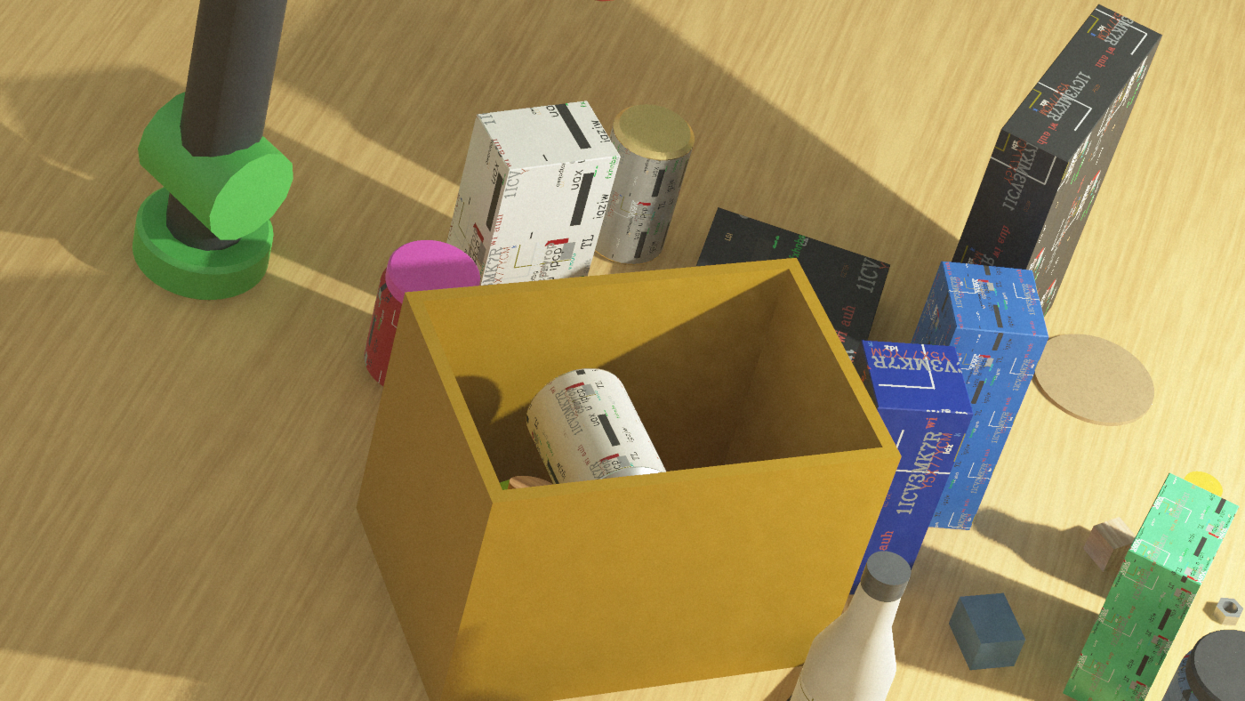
need distance the surface at [1101, 195] to the block at [986, 631]
Give it in m. Digits only.

0.58

need distance the box at [1152, 593] to the surface at [280, 401]
Give it in m. Digits only.

0.66

need distance the surface at [685, 108] to the surface at [143, 251]
Give it in m. Digits only.

0.54

need distance the surface at [1063, 491] to the surface at [795, 617]
Give it in m. Digits only.

0.34

need distance the surface at [843, 232] to the nut at [1229, 607]
Give it in m. Digits only.

0.47

How far off is the box at [1152, 593] from whoever took this picture (m)? Digits only.

2.38

What depth would a depth sensor at the camera report for the surface at [1063, 491] (m)? Digits only.

2.63

Can you tell me which is farther away, the surface at [685, 108] or the surface at [795, 617]?

surface at [685, 108]

